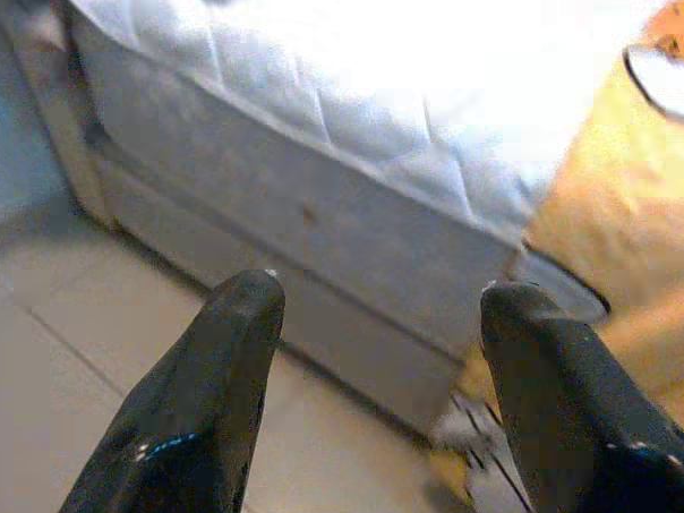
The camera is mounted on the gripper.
What distance separates the point at (332, 135) from the camera (meters)? Round it.
Approximately 0.47 m

Quick check: how far is the point at (258, 327) from the point at (467, 145) (meters)? Round it.
Approximately 0.37 m

What's the depth to the point at (258, 327) (meters)? Round it.
Approximately 0.08 m

closer one? the point at (283, 230) / the point at (254, 388)
The point at (254, 388)

Find out if the point at (467, 145) is farther than 0.24 m from the camera
(yes/no)
Yes

Looking at this photo, what's the depth of the point at (393, 335) (meters)? Round it.
Approximately 0.57 m

